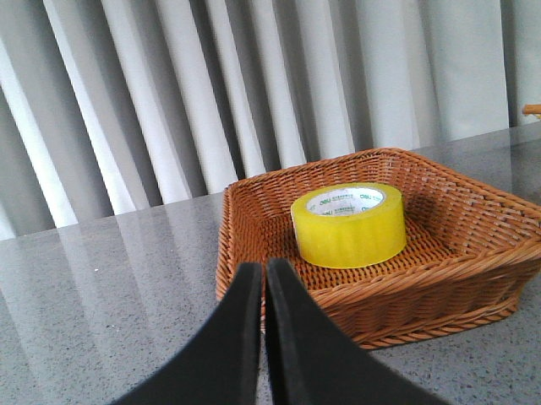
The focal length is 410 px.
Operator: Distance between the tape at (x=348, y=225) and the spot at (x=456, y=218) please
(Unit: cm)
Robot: 10.7 centimeters.
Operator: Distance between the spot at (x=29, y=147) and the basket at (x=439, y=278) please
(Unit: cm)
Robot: 72.3 centimeters.
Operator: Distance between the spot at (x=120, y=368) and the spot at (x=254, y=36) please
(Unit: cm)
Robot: 57.8 centimeters.
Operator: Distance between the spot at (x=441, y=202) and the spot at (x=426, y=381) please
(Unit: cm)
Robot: 20.4 centimeters.
